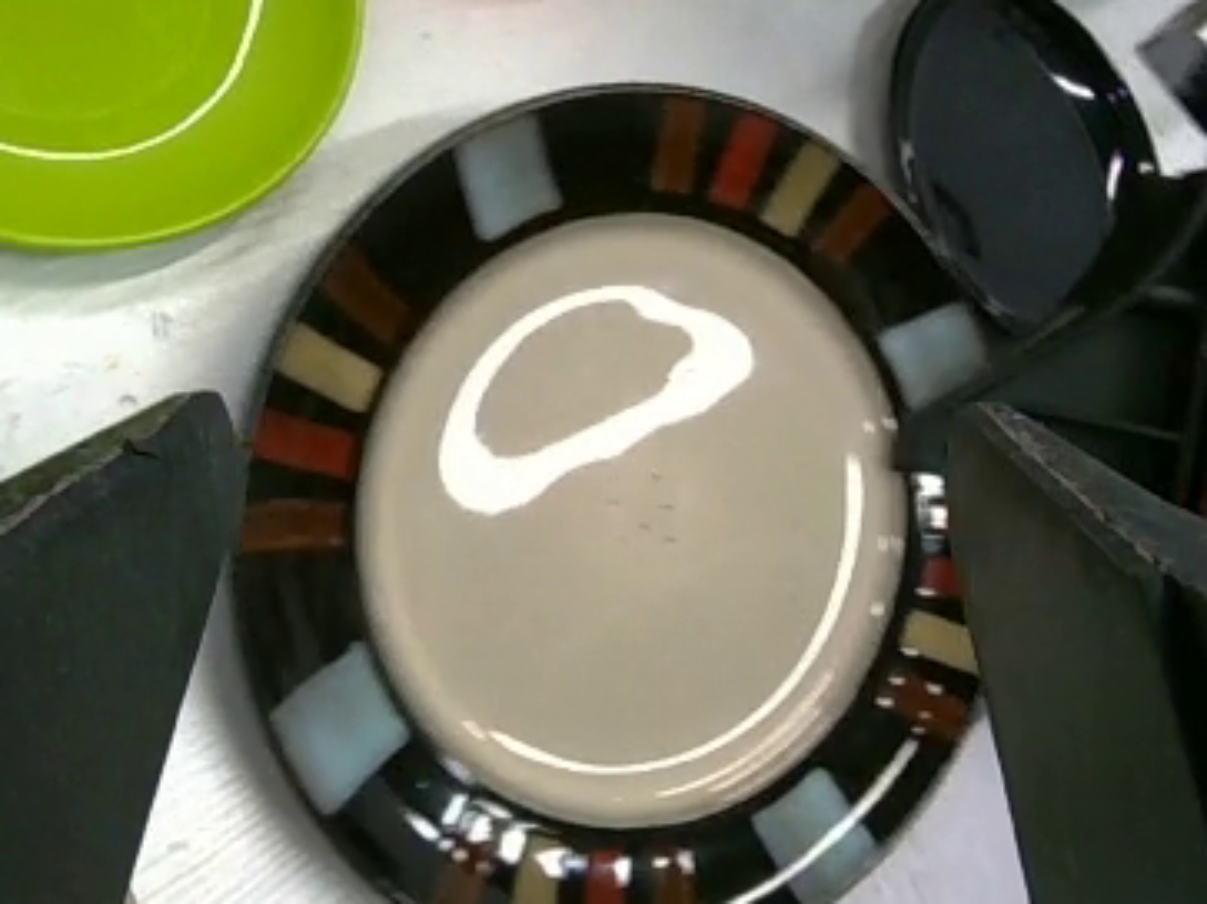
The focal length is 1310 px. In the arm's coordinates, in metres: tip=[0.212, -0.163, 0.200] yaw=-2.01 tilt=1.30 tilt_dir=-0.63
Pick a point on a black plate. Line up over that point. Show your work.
Black plate: at (673, 899)
Going straight down, the gripper lands at: (150, 592)
Offset right in the image ~ 0.131 m
Offset up in the image ~ -0.068 m
Image right, in the arm's axes = (cos(yaw), sin(yaw)) = (cos(-2.01), sin(-2.01)) = (-0.425, -0.905)
Image up, in the arm's axes = (-sin(yaw), cos(yaw)) = (0.905, -0.425)
Move = offset right * image right + offset up * image up = 0.131 * (-0.425, -0.905) + (-0.068) * (0.905, -0.425) = (-0.117, -0.090) m
New position = tip + move = (0.212, -0.163) + (-0.117, -0.090) = (0.095, -0.253) m
Length of the move = sqrt((-0.117)**2 + (-0.090)**2) = 0.148 m
Already lined up (within 0.02 m)? 0.148 >= 0.02, so no
